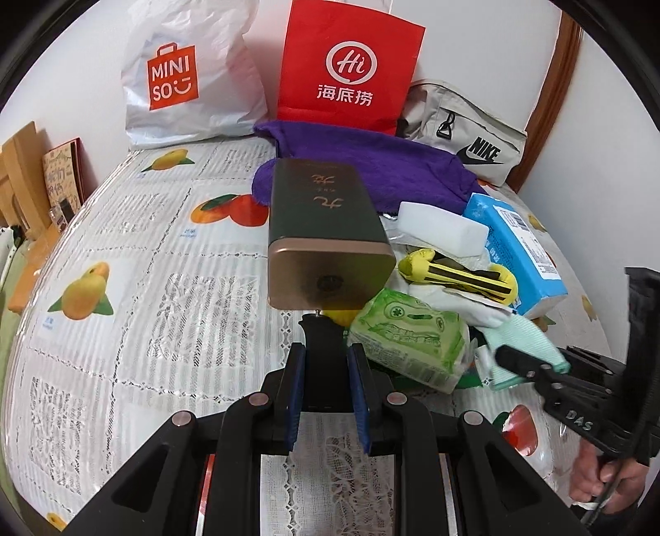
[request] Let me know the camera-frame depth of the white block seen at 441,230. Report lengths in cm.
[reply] Roughly 19.9 cm from the viewpoint.
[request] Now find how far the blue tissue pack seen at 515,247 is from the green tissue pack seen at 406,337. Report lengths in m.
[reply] 0.184 m or so.
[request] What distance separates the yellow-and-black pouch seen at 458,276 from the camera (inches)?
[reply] The depth is 6.8 in.
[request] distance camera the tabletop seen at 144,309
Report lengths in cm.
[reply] Close to 15.8 cm.
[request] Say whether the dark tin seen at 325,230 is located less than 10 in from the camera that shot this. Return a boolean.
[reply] true
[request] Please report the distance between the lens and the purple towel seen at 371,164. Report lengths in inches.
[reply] About 14.1 in.
